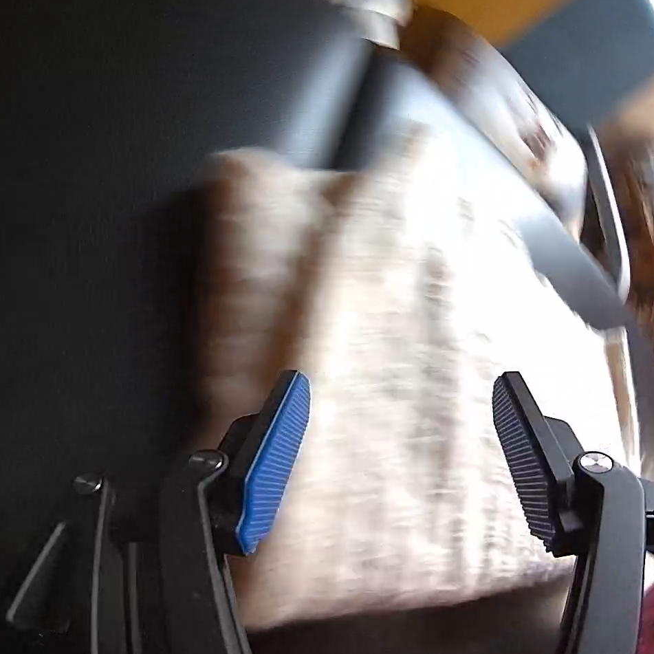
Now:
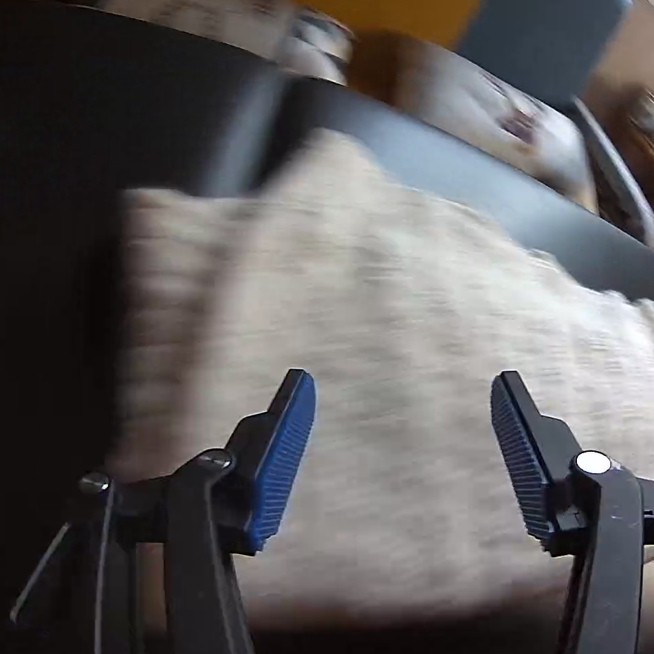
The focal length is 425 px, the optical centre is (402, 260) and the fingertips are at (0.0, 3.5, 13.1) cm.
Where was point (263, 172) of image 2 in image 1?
[340, 146]
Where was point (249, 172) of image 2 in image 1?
[325, 142]
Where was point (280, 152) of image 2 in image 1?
[363, 130]
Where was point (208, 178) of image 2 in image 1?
[287, 141]
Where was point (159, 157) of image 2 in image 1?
[242, 100]
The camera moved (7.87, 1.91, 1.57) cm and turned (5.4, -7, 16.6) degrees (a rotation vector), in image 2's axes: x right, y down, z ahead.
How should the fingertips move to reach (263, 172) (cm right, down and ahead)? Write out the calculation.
Match in image 1: (340, 146)
Lens distortion: small
Corrected for the turn = (340, 146) rotated by (-5.4, 7, -16.6) degrees = (369, 203)
Disparity in x = 369 - 263 = 106 px
Pixels from centre = 369 - 402 = -33 px
Depth = (focal length × move right - pixels from centre × move ahead) / disparity = (425 × 7.87 - (-33) × 1.57) / 106 = (3344.75 - (-51.81)) / 106 = 3396.56 / 106 = 32.0 cm
Right of the camera ≈ -11.0 cm
Down from the camera ≈ -7.1 cm
Offset = (right, down, depth) - fingertips = (-11.0, -7.1, 32.0) - (0.0, 3.5, 13.1) = (-11.0, -10.6, 18.9) cm
Would the fingertips close on that exact spot? no
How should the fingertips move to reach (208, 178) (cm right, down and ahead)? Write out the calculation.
Match in image 1: (287, 141)
Lens distortion: too large to triangulate
Estimated depth ≈ 28.9 cm
Right of the camera ≈ -14.4 cm
Down from the camera ≈ -6.2 cm
Offset = (right, down, depth) - fingertips = (-14.4, -6.2, 28.9) - (0.0, 3.5, 13.1) = (-14.4, -9.7, 15.8) cm
Would the fingertips close on that exact spot? no
